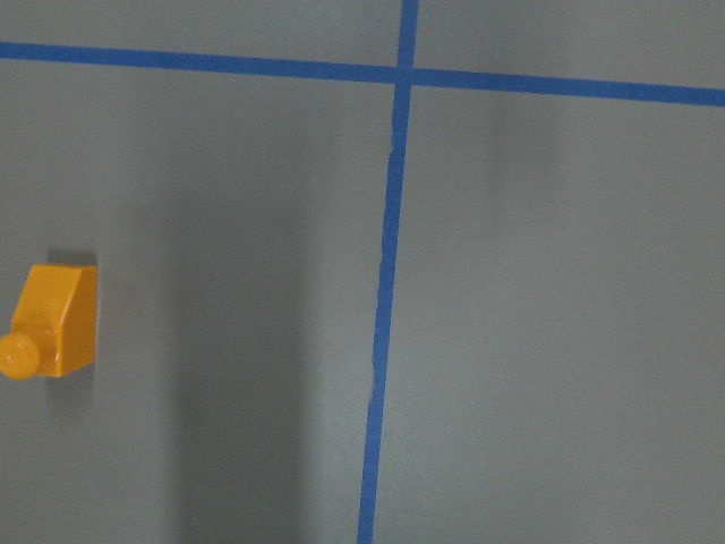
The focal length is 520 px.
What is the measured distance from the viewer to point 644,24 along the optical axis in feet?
1.015

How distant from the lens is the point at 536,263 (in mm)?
326

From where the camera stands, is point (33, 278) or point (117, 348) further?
point (117, 348)

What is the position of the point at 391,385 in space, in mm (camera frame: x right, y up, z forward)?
(18, -74, 337)

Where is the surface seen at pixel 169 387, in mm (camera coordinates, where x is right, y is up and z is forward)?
(-127, -76, 341)

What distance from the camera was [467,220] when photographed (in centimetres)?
32.4

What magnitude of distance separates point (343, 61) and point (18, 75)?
20.2cm

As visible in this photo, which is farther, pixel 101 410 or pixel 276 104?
pixel 101 410

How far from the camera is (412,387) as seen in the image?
336 millimetres

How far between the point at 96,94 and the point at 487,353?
0.292 m

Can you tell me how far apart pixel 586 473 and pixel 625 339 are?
3.57 inches

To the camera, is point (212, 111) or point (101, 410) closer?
point (212, 111)

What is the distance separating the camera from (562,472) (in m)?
0.339

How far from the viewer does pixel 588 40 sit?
311 millimetres

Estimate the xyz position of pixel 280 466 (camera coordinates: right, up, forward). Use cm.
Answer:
(-5.5, -12.9, 34.4)

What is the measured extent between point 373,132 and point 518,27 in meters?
0.105

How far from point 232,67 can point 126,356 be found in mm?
196

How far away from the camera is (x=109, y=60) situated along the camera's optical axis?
321mm

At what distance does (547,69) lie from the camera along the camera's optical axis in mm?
314

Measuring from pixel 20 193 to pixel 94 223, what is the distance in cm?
5.1

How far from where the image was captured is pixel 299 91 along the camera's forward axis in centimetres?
32.0
